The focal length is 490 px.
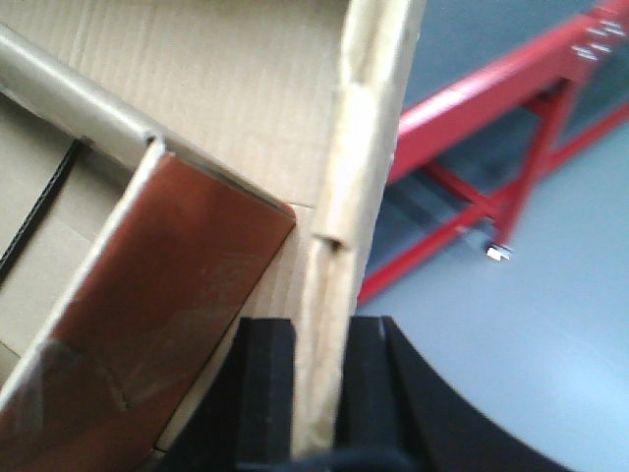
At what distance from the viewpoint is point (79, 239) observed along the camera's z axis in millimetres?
276

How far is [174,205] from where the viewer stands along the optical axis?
0.131 meters

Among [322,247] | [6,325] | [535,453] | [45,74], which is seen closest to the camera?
[535,453]

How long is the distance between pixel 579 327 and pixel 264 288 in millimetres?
1010

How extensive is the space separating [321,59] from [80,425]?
194 millimetres

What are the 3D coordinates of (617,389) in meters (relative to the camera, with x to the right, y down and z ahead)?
(0.621, 0.345, 0.998)

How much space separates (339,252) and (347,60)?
0.037 metres

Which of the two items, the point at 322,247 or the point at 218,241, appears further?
the point at 218,241

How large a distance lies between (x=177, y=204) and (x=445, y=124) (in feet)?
2.156

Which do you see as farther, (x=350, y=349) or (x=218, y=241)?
(x=218, y=241)

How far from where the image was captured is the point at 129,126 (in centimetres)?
12.7

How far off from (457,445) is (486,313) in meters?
1.062

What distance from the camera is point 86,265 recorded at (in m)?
0.115

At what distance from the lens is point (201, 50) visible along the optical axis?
0.920 feet

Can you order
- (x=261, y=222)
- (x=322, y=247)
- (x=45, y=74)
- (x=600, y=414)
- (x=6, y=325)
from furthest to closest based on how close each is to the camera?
1. (x=600, y=414)
2. (x=6, y=325)
3. (x=261, y=222)
4. (x=45, y=74)
5. (x=322, y=247)

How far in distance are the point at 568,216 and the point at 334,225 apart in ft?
3.661

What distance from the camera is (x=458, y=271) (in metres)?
1.080

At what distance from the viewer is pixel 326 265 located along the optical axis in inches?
3.62

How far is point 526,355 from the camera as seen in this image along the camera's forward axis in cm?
103.0

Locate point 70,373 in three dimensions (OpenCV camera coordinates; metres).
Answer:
(-0.063, 0.039, 0.127)

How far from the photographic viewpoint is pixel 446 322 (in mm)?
1059

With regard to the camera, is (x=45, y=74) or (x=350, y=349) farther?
(x=45, y=74)

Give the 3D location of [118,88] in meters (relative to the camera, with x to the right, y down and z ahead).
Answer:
(-0.119, -0.081, 0.297)
